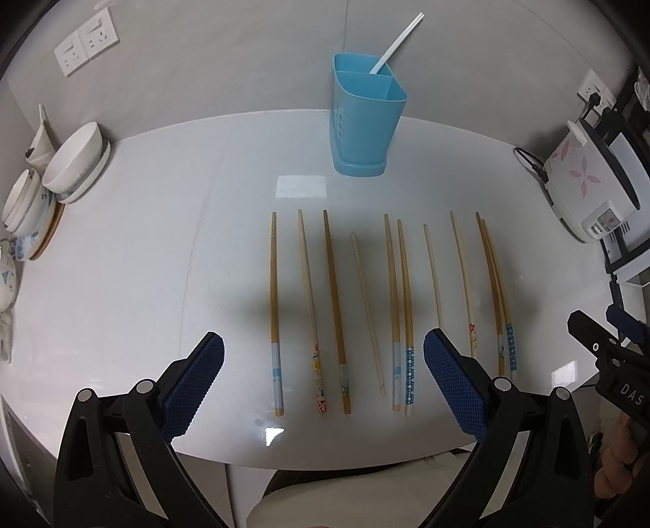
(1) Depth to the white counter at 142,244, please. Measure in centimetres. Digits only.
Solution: 29
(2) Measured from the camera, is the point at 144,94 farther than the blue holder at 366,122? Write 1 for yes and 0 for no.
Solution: 1
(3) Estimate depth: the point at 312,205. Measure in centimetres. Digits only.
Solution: 32
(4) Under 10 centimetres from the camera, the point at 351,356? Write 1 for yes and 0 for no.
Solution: 0
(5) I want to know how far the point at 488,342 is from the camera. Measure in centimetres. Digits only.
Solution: 26
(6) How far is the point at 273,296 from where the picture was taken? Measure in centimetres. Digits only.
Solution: 27
